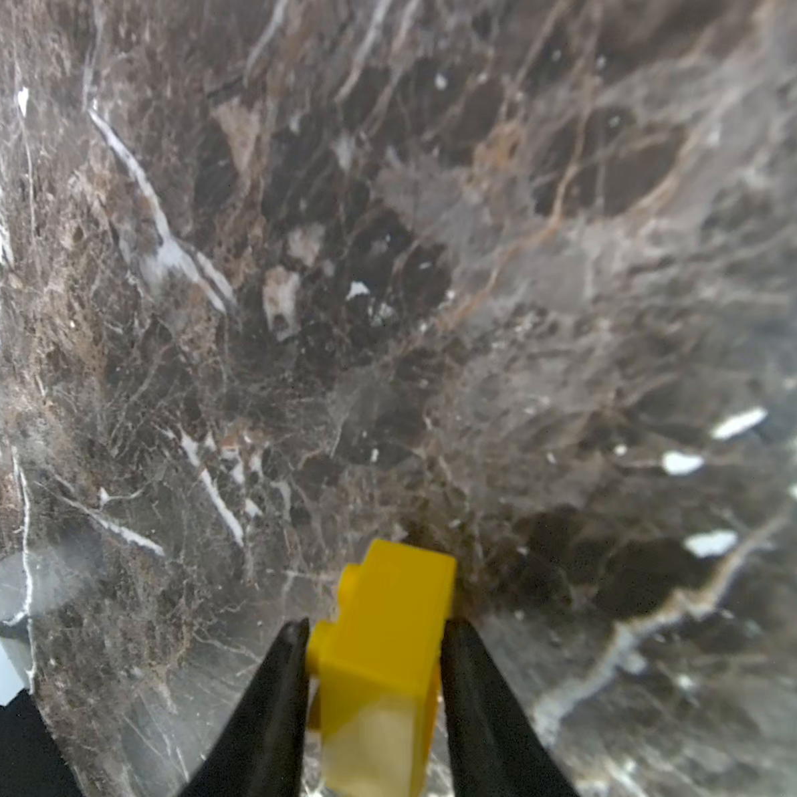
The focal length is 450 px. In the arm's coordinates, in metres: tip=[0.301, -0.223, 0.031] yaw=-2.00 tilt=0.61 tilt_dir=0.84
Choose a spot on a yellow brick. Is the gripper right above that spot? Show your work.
Yellow brick: pixel (384, 660)
Where the gripper would land: (369, 638)
Error right in the image: about 0.009 m
Error up in the image: about 0.009 m (as if seen from straight overhead; perspective puts the point's pixel below the landing spot)
Image right, in the arm's axes = (cos(yaw), sin(yaw)) = (cos(-2.00), sin(-2.00)) = (-0.416, -0.909)
Image up, in the arm's axes = (-sin(yaw), cos(yaw)) = (0.909, -0.416)
Move = error right * image right + error up * image up = 0.009 * (-0.416, -0.909) + 0.009 * (0.909, -0.416) = (0.004, -0.012) m
Goal = tip + move = (0.301, -0.223) + (0.004, -0.012) = (0.305, -0.235) m
Distance to move = sqrt(0.004^2 + (-0.012)^2) = 0.013 m
Lined up (within 0.02 m)? 0.013 < 0.02, so yes
